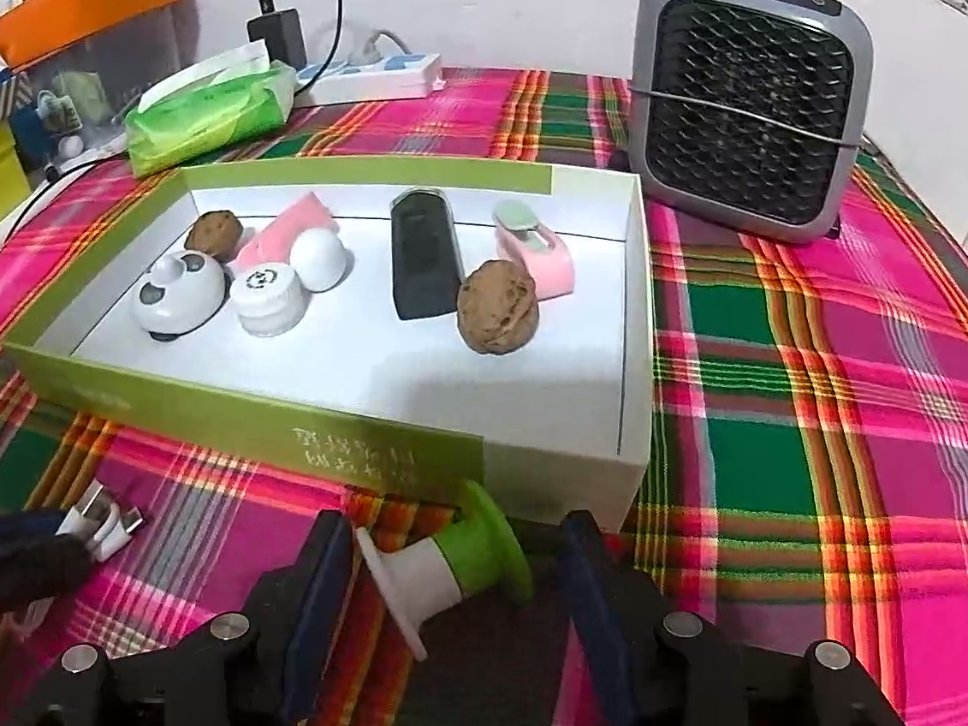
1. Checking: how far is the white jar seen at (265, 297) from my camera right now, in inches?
7.3 in
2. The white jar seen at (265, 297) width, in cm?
2.7 cm
